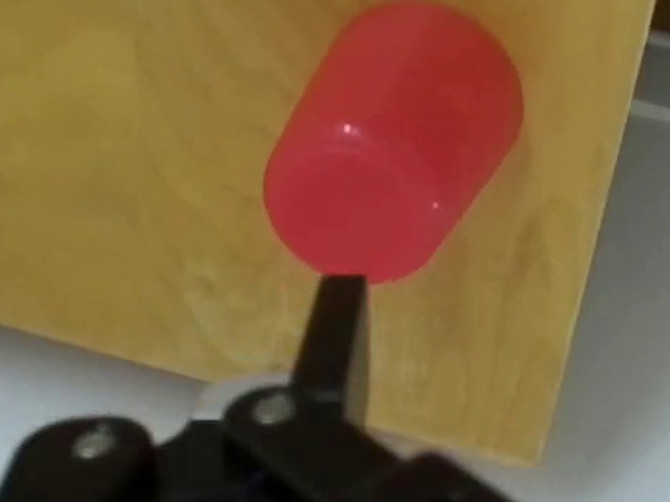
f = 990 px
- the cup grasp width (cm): 6.5
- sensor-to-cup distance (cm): 28.8
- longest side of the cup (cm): 10.1
